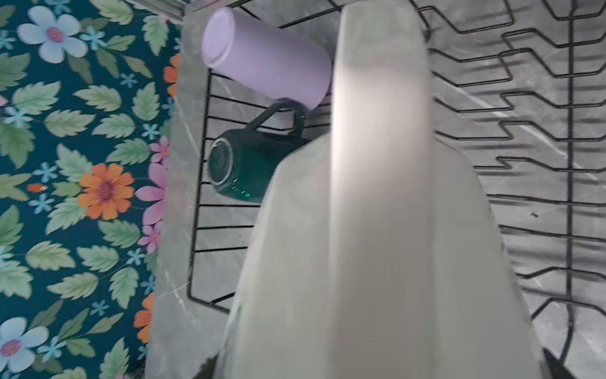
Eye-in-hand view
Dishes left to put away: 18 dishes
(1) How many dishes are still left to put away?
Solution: There are 18 dishes left to put away.
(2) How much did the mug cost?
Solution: I can't tell what the mug cost from the photo.
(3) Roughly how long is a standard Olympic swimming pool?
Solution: An Olympic swimming pool is 50 metres long.
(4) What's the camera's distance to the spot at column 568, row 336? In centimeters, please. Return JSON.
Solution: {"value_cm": 25}
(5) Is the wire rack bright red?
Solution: No, the wire rack is black or dark grey.
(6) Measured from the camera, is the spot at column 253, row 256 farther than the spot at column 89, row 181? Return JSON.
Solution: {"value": false}
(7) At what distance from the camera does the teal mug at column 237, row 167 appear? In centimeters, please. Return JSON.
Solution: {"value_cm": 37}
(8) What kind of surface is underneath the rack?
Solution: The rack is on a grey surface with a marble-like look.
